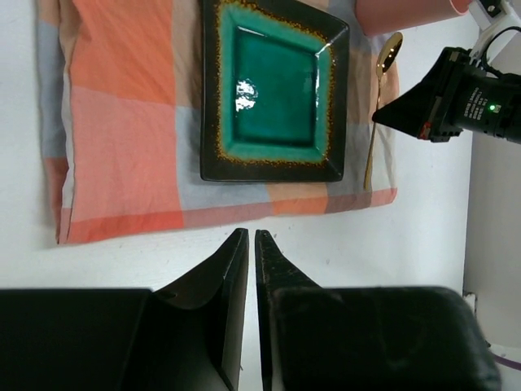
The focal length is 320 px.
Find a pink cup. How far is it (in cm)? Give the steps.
Position in the image: (403, 15)
Edges: (356, 18), (450, 18)
Apparent span = 450 − 356 = 94 px
Physical span ≈ 11.8 cm
Depth = focal length × physical span ÷ apparent span = 320 × 11.8 ÷ 94 = 40.2 cm
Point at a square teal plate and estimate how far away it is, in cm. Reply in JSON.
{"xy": [275, 89], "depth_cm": 36.8}
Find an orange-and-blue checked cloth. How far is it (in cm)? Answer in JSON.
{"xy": [122, 122], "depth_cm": 27.5}
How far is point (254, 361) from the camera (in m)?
0.395
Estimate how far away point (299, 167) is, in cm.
39.1
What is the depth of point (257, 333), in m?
0.394
